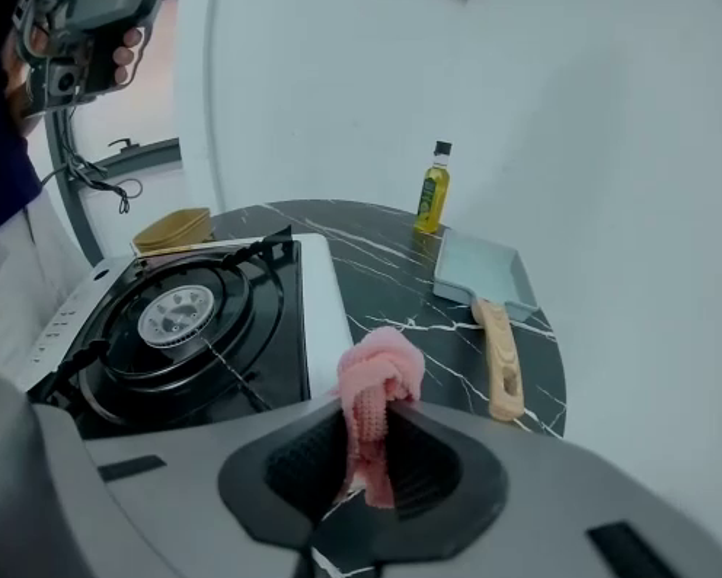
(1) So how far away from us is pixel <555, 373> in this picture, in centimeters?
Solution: 21 cm
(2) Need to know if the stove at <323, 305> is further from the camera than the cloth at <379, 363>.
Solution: yes
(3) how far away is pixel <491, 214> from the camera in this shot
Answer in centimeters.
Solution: 66 cm
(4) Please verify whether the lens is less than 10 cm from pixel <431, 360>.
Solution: no
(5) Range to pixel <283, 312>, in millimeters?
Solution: 162 mm
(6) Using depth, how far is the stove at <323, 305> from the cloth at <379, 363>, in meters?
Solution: 0.09 m
